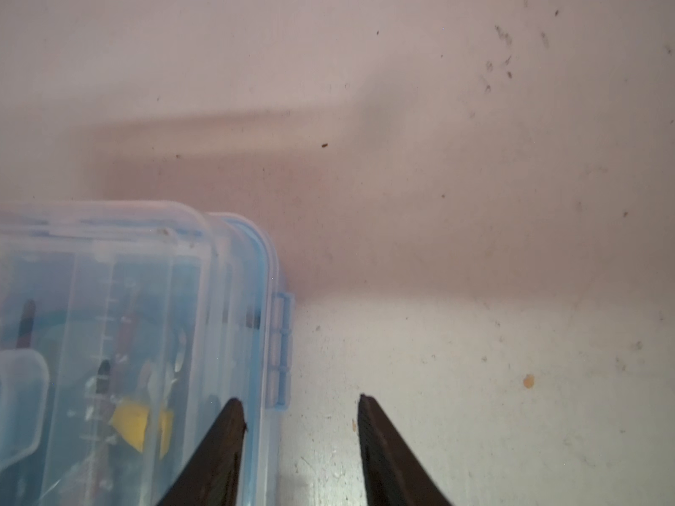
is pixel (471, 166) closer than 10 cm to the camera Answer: No
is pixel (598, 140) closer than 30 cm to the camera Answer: Yes
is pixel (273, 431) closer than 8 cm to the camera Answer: No
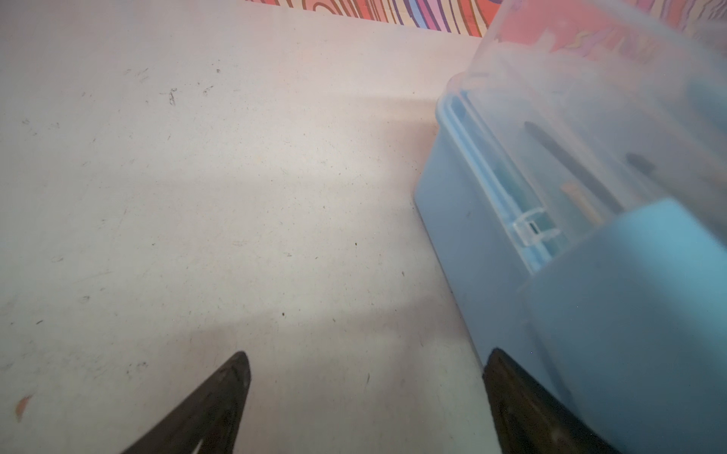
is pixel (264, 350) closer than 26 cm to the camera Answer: Yes
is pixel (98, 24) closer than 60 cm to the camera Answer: Yes
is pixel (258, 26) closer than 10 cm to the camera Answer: No
